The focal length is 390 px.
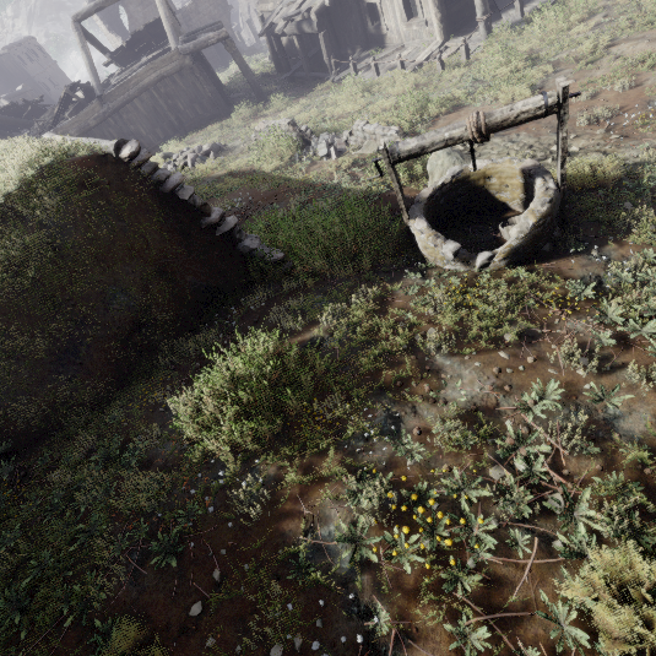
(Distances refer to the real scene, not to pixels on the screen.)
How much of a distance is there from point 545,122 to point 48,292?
10159 millimetres

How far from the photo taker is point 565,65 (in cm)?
1085

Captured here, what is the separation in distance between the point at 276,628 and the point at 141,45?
1221 inches

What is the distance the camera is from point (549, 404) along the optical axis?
13.3 feet

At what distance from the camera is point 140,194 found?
18.8 feet

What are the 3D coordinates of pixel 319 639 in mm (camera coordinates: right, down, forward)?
(-75, 2387, 3057)

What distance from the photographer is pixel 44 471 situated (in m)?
4.87

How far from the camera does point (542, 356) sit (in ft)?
14.7

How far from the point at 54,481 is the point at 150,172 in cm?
441

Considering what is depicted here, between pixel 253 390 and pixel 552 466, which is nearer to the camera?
pixel 552 466

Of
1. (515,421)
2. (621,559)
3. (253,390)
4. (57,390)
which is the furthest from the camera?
(57,390)

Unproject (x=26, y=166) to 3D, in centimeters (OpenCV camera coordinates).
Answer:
(-441, -236, 540)

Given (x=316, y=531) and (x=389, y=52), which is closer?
(x=316, y=531)

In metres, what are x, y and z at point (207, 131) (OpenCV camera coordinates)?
(-5.88, -9.56, 18.57)

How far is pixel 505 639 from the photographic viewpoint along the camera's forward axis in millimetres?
2799

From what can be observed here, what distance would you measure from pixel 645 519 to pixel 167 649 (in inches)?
153

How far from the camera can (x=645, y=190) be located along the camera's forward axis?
601 centimetres

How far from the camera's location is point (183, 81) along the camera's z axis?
61.9ft

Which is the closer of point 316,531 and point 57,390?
point 316,531

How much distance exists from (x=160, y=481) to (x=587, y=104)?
11.0 meters

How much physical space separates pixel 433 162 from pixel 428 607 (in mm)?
7172

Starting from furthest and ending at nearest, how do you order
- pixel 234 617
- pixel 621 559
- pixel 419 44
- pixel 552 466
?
pixel 419 44
pixel 552 466
pixel 234 617
pixel 621 559

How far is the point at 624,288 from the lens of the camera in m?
4.72
